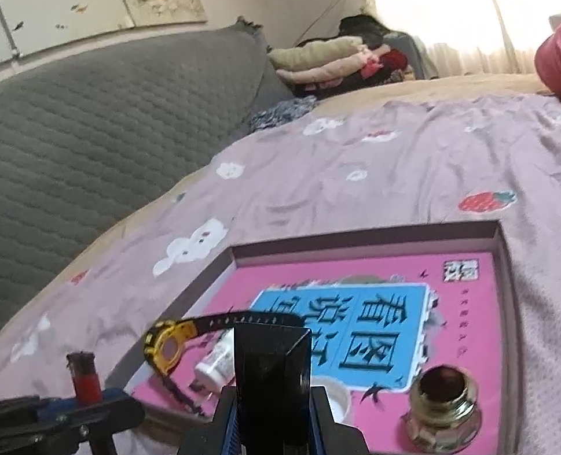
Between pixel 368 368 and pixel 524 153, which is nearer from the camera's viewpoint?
pixel 368 368

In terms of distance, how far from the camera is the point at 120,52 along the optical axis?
3.520ft

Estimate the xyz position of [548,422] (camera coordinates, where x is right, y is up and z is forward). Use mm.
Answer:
(149, -95, 132)

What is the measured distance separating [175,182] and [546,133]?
3.365 ft

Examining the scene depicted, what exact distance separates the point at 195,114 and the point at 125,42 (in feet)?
1.436

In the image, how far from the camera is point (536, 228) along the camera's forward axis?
0.293 meters

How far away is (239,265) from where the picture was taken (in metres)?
0.428

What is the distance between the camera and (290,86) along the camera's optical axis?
194.8 cm

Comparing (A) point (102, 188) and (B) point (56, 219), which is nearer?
(B) point (56, 219)

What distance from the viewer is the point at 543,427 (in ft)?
0.428

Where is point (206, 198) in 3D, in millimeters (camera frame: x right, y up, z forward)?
(-148, 61, 717)

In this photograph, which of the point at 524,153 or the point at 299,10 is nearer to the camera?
the point at 524,153

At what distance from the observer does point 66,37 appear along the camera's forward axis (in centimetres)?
104.6

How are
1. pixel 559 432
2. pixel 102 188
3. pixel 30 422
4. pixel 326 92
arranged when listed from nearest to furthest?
pixel 559 432, pixel 30 422, pixel 102 188, pixel 326 92

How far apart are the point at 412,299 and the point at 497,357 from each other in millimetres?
92

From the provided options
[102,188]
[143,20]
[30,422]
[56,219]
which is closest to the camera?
[30,422]

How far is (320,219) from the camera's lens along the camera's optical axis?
489 millimetres

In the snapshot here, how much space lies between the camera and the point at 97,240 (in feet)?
2.738

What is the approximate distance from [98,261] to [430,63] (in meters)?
2.686

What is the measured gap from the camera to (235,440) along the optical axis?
92 mm

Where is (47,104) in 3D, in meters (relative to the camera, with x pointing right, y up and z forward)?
(-0.633, 0.382, 0.808)

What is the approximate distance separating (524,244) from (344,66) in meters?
1.751

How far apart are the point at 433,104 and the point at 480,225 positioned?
2.267 feet
